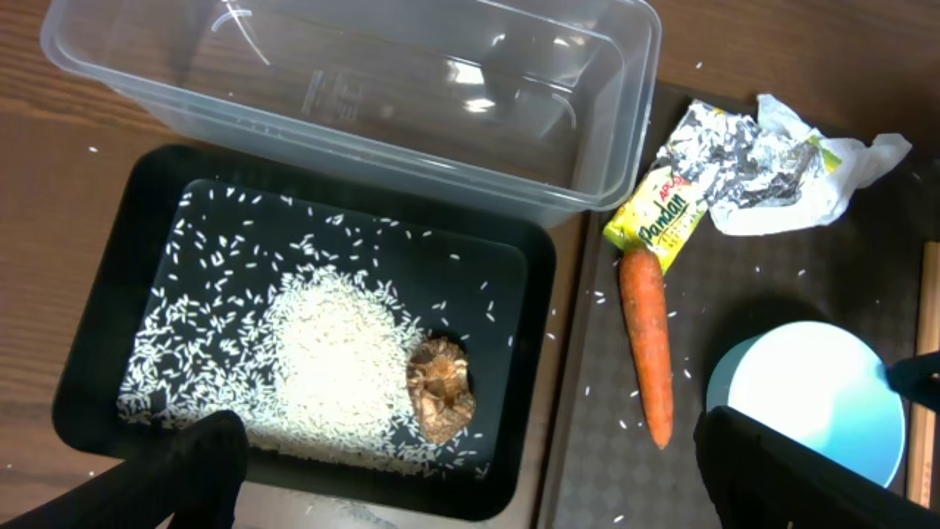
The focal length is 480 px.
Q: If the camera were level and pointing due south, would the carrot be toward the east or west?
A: West.
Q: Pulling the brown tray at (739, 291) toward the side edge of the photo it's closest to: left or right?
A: Right.
